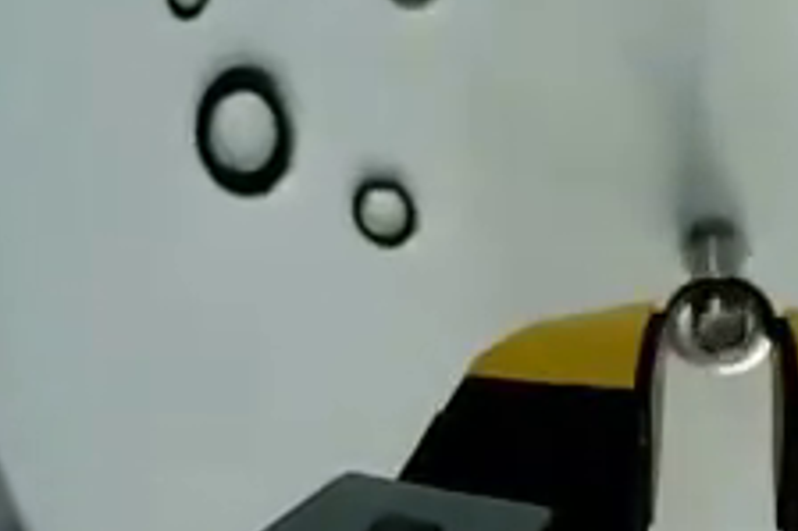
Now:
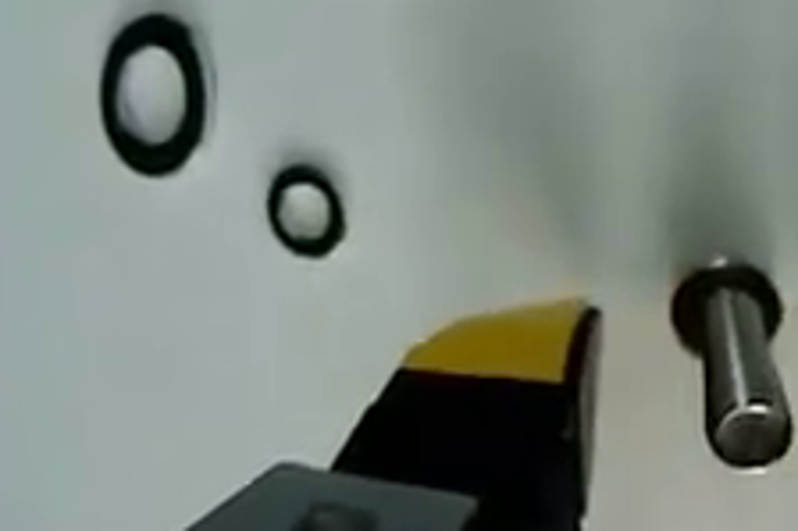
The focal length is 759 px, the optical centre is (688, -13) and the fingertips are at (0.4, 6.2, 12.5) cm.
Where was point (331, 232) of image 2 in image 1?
[408, 226]
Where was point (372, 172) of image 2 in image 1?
[439, 180]
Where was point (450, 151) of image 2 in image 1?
[500, 160]
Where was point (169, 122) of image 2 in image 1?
[260, 153]
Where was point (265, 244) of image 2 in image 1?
[352, 242]
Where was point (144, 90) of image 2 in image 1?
[235, 128]
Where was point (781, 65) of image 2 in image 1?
[753, 93]
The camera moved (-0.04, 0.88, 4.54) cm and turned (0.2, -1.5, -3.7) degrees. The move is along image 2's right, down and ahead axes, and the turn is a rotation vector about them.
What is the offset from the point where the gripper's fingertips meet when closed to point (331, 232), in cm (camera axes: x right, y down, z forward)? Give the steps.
Match in image 1: (408, 226)
Lens distortion: too large to triangulate
Depth ≈ 13.1 cm
Right of the camera ≈ -7.0 cm
Down from the camera ≈ 4.8 cm
Offset = (right, down, depth) − fingertips = (-7.0, 4.8, 13.1) − (0.4, 6.2, 12.5) = (-7.4, -1.4, 0.6) cm
Between the fingers? no
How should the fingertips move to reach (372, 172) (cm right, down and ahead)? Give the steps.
Match in image 1: (439, 180)
Lens distortion: too large to triangulate
Depth ≈ 13.3 cm
Right of the camera ≈ -6.0 cm
Down from the camera ≈ 3.5 cm
Offset = (right, down, depth) − fingertips = (-6.0, 3.5, 13.3) − (0.4, 6.2, 12.5) = (-6.4, -2.7, 0.8) cm
Between the fingers? no
